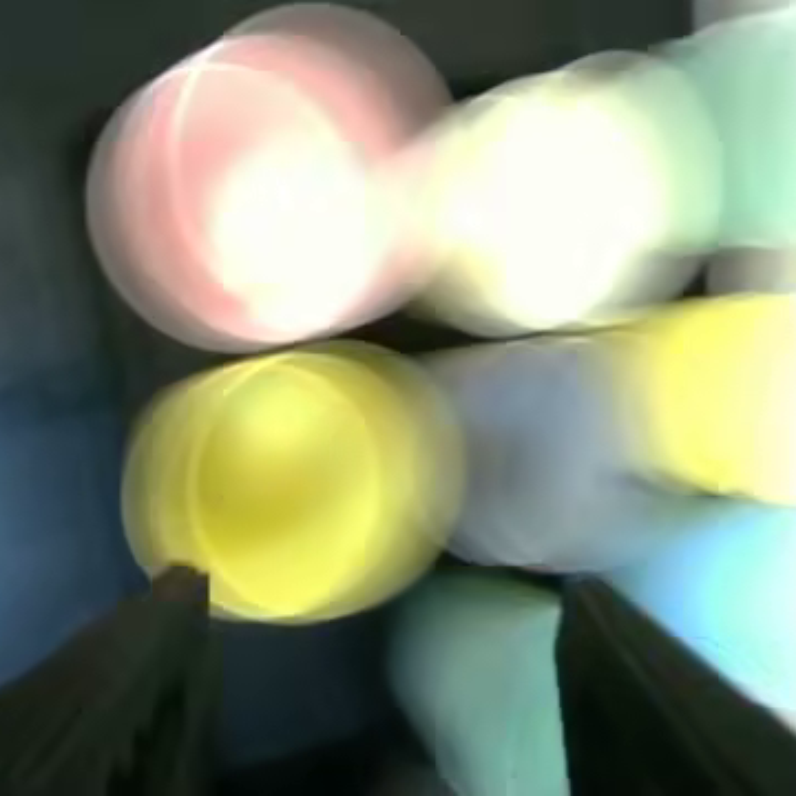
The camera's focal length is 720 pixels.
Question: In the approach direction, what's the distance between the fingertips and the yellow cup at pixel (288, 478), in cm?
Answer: Estimated 10.3 centimetres.

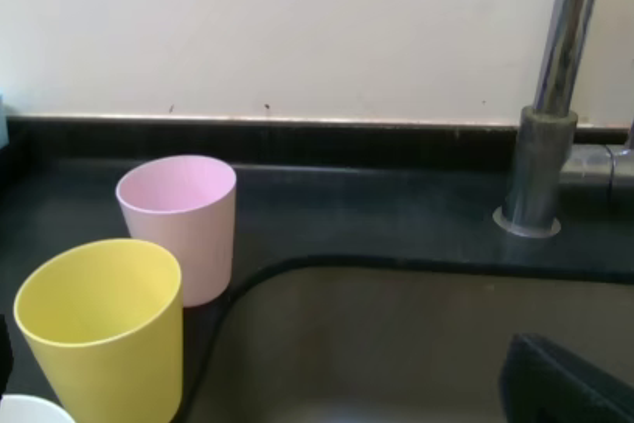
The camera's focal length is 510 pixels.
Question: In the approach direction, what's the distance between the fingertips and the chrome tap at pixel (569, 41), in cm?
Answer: Estimated 28.1 centimetres.

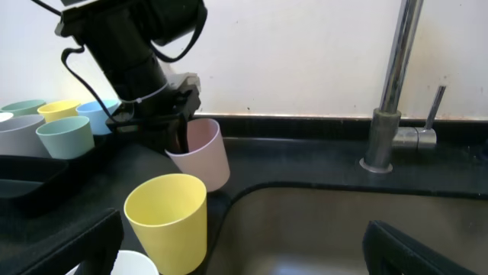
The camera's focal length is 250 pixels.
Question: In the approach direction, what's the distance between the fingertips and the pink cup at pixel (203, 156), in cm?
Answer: Estimated 18.1 centimetres.

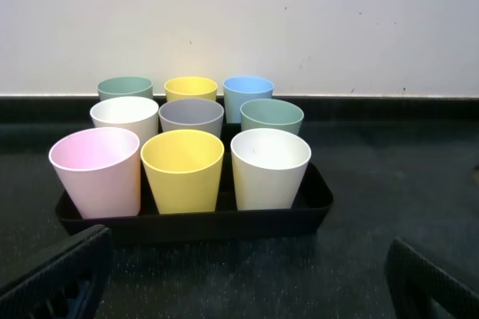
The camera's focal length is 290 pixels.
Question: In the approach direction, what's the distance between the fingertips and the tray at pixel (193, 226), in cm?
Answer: Estimated 13.6 centimetres.

